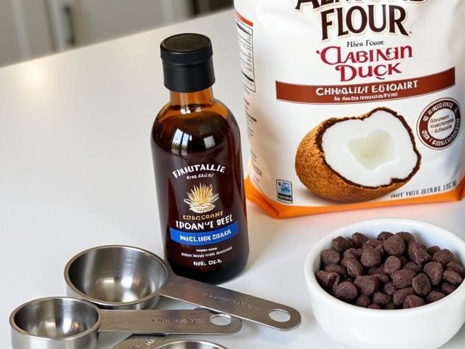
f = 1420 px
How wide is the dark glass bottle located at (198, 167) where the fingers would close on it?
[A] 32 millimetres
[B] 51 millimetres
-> [B] 51 millimetres
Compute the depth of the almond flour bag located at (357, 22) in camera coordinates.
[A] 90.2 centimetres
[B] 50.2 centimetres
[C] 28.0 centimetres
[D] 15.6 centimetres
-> [A] 90.2 centimetres
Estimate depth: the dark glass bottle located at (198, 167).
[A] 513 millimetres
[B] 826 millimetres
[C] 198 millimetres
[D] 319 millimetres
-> [B] 826 millimetres
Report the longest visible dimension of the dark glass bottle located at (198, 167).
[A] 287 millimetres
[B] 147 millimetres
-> [B] 147 millimetres
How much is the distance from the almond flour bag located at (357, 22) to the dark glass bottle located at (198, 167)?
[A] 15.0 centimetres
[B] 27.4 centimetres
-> [A] 15.0 centimetres
